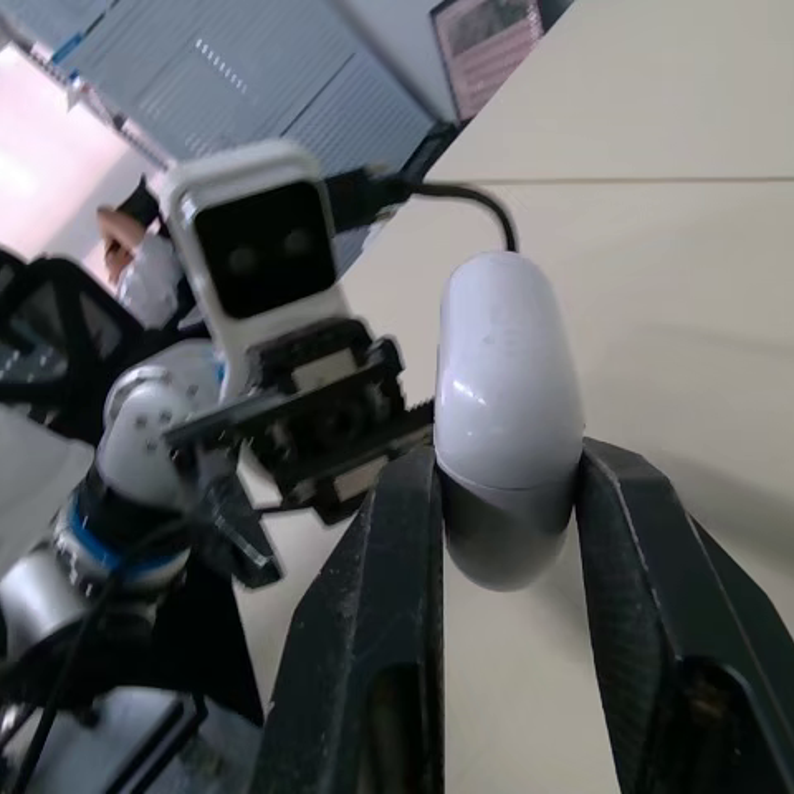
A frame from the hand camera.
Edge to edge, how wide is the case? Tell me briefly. 20 mm wide.
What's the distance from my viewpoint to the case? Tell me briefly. It's roughly 83 mm from the lens.
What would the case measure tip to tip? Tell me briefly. Around 55 mm, longest side.
